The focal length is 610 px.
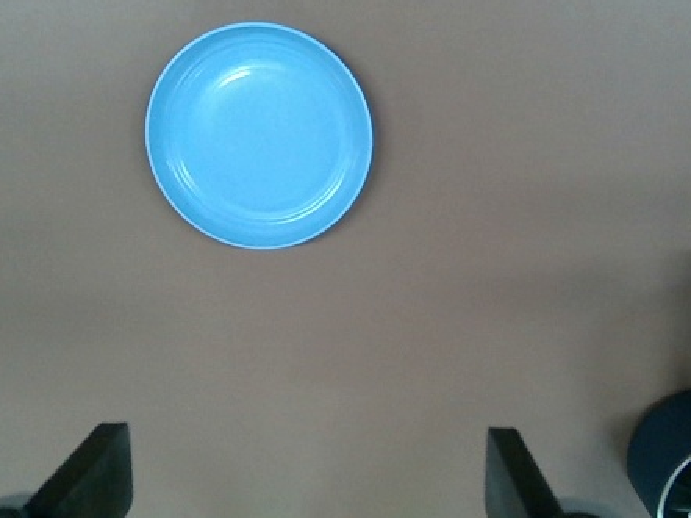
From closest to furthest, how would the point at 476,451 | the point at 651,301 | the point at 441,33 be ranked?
the point at 441,33
the point at 651,301
the point at 476,451

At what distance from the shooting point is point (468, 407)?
63.7 centimetres

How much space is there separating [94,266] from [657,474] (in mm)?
578

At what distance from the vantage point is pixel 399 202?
0.568 meters

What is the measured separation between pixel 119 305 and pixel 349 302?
0.228m

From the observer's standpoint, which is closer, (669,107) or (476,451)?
(669,107)

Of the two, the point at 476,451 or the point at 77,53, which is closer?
the point at 77,53

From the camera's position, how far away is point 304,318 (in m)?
0.608

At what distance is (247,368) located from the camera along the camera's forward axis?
2.054 feet

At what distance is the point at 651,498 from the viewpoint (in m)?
0.590

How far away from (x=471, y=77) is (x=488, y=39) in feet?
0.115

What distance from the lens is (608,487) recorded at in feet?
2.183

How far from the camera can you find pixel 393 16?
51.4 centimetres

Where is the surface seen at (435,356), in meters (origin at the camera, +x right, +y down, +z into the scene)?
(0.091, 0.097, 0.618)

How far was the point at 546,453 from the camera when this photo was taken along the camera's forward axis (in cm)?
65.3

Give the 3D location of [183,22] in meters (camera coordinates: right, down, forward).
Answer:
(-0.142, -0.207, 0.519)

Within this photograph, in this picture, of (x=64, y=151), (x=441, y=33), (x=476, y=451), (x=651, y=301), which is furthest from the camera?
(x=476, y=451)

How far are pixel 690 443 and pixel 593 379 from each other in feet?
0.332

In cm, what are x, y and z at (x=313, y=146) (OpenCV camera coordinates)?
(-2.9, -10.2, 54.4)

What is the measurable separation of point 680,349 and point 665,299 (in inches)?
2.34

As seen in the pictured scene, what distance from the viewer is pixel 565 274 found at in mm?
588

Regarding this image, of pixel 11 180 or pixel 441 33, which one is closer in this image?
pixel 441 33

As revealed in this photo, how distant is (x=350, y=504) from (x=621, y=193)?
1.418ft
